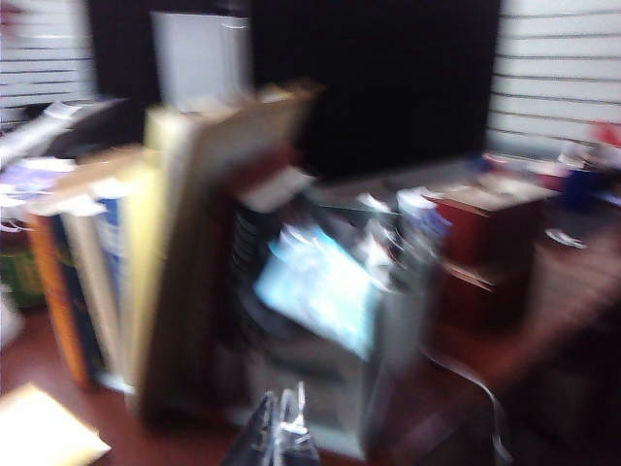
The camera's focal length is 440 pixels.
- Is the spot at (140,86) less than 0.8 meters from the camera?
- nope
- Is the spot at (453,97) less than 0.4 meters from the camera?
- nope
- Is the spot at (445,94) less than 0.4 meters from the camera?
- nope
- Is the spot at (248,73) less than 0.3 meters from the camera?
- nope
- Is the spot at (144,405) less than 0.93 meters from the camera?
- yep
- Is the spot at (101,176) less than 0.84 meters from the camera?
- yep
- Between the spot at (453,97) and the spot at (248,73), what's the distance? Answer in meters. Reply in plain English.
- My estimate is 0.473 meters.
